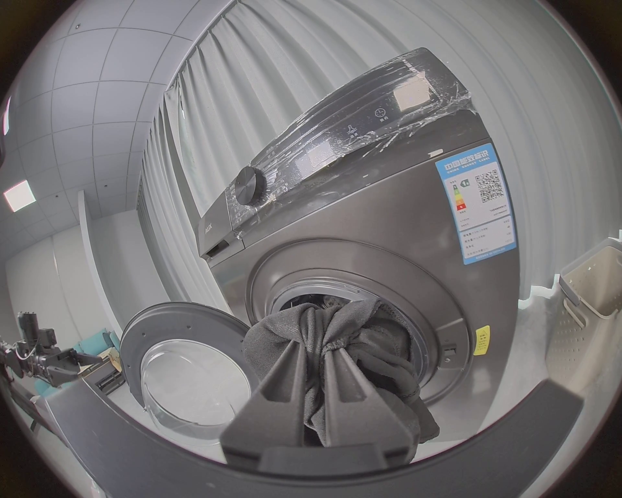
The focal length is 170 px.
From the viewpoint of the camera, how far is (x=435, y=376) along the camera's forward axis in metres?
0.196

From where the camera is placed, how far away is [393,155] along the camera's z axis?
14.5 cm

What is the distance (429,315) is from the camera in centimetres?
18.3

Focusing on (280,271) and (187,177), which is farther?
(187,177)

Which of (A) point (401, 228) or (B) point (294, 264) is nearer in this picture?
(A) point (401, 228)

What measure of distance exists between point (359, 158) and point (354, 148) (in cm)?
1.2

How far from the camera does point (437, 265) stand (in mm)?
157

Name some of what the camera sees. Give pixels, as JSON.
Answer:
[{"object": "bunched cloth", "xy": [363, 337]}]

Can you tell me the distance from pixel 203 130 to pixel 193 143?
0.558 ft

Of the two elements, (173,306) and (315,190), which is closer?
(315,190)

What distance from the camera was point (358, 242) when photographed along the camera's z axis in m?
0.199

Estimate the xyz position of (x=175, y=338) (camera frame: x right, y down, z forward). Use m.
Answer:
(-0.315, 0.210, 0.295)

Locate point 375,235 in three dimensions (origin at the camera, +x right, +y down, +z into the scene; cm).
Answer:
(7.2, -1.4, 18.3)

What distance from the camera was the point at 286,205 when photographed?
22.6cm

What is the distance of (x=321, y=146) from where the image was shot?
6.82 inches

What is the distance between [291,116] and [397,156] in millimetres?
840

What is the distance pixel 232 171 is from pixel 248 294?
0.931 meters

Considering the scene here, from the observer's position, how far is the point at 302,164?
0.625 feet
